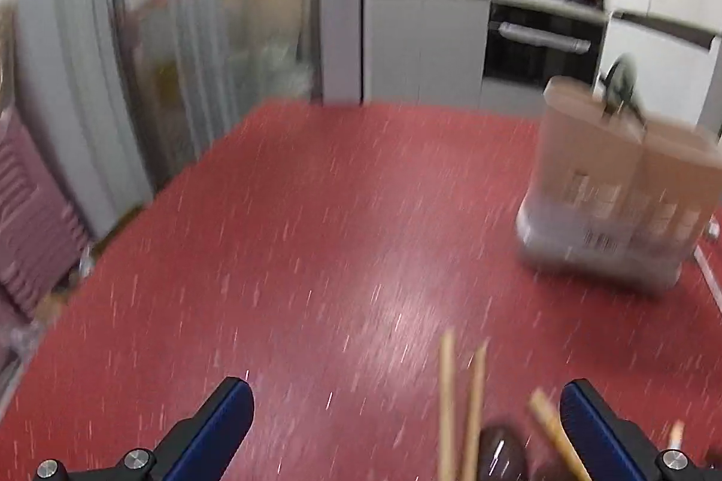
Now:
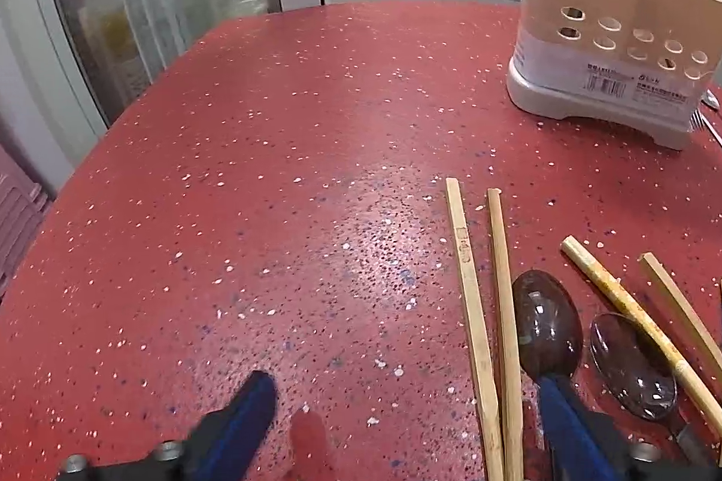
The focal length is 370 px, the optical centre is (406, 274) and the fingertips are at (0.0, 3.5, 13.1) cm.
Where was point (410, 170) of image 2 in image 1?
[414, 316]
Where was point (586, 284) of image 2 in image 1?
[540, 437]
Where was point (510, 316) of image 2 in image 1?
[473, 458]
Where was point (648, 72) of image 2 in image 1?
[639, 233]
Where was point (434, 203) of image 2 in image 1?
[430, 351]
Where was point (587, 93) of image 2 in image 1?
[581, 252]
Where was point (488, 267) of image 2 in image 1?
[464, 415]
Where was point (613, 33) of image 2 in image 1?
[611, 199]
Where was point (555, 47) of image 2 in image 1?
[557, 209]
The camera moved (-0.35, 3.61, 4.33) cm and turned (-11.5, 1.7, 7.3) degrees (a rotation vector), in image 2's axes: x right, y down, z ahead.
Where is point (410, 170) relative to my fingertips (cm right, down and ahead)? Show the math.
Same point in image 1: (414, 316)
Lens distortion: small
With the camera's turn undone = (414, 316) rotated by (11.5, -1.7, -7.3) degrees = (404, 241)
Disparity in y = 241 - 170 = 71 px
Pixels from centre = 241 - 274 = -33 px
Depth = (focal length · move down - pixels from centre · move ahead) / disparity = (370 · 3.61 - (-33) · 4.33) / 71 = (1335.7 - (-142.89)) / 71 = 1478.59 / 71 = 20.8 cm
Right of the camera ≈ 0.2 cm
Down from the camera ≈ -6.0 cm
Offset = (right, down, depth) - fingertips = (0.2, -6.0, 20.8) - (0.0, 3.5, 13.1) = (0.2, -9.5, 7.7) cm
Between the fingers? no
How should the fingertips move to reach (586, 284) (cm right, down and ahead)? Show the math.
Same point in image 1: (540, 437)
Lens distortion: too large to triangulate
Estimated depth ≈ 15.7 cm
Right of the camera ≈ 8.3 cm
Down from the camera ≈ 0.5 cm
Offset = (right, down, depth) - fingertips = (8.3, 0.5, 15.7) - (0.0, 3.5, 13.1) = (8.3, -3.0, 2.6) cm
Between the fingers? no
